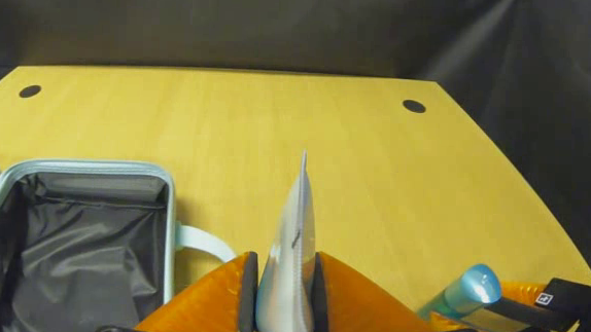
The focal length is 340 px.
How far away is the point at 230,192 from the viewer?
42.0cm

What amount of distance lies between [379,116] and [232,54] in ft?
1.125

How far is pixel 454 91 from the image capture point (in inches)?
31.50

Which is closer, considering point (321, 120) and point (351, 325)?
point (351, 325)

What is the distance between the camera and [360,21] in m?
0.641

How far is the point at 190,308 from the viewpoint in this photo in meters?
0.093

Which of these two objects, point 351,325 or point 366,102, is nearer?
point 351,325

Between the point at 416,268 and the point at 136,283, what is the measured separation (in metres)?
0.307

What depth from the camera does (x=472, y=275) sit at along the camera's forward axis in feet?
0.654

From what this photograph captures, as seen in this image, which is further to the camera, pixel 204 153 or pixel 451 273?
pixel 204 153

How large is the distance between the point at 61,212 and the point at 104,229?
0.070 m

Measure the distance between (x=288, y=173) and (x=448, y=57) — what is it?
22.87 inches

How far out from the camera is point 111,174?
0.322 m

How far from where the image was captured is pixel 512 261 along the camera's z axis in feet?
1.188

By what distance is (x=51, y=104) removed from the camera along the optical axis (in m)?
0.502

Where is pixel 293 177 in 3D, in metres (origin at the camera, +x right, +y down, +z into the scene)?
(-0.002, 0.018, 0.457)

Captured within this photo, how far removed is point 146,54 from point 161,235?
1.606 ft

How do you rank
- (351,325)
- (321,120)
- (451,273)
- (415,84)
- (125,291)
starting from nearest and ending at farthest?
(351,325) → (125,291) → (451,273) → (321,120) → (415,84)

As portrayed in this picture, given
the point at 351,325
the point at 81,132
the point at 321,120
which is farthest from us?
the point at 321,120

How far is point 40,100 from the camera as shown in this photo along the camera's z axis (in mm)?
503

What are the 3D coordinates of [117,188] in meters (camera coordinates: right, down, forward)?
(-0.198, 0.035, 0.333)

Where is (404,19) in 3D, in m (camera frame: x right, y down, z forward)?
(0.248, -0.368, 0.643)

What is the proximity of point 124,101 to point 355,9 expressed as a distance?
1.699ft
